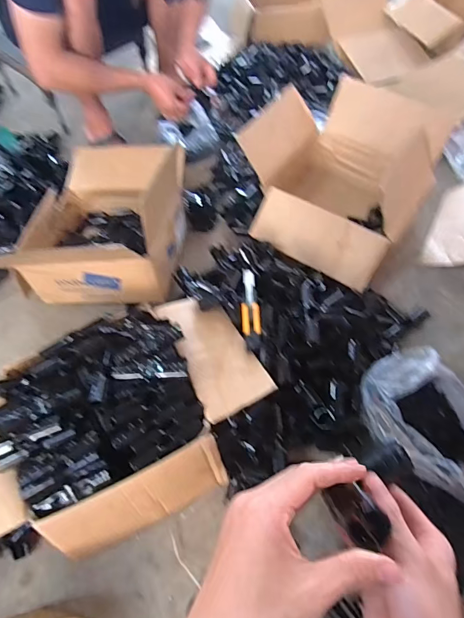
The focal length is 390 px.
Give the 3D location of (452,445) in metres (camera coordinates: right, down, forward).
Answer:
(0.421, 0.260, 0.733)

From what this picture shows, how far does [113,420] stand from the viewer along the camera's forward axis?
652 mm

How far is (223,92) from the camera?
1.43 m

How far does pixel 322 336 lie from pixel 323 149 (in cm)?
64.1

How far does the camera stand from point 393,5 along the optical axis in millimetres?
1643

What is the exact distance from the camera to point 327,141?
111.8 centimetres

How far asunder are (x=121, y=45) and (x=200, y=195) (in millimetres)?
765

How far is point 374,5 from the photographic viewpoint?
1.64 m

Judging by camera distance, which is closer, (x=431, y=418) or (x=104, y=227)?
(x=431, y=418)

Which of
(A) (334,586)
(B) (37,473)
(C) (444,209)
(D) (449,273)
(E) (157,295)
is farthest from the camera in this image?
(C) (444,209)

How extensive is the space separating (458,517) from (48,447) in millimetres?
684

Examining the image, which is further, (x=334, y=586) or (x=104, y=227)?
(x=104, y=227)

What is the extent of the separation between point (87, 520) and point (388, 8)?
2.15 metres

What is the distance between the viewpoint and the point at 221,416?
2.227 feet

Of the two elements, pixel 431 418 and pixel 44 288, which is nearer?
pixel 431 418

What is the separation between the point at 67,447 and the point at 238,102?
1.28 meters

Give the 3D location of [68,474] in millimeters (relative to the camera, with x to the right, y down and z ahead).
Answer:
(-260, 263, 616)

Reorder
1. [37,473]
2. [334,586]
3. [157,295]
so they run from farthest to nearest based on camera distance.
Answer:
[157,295] → [37,473] → [334,586]

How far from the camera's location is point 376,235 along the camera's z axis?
879mm

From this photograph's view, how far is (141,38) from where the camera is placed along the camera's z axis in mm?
1368

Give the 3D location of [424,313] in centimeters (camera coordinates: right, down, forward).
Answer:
(44.8, 1.0, 89.3)

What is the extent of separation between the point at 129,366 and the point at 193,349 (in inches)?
4.83

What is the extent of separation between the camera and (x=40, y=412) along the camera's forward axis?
0.63m
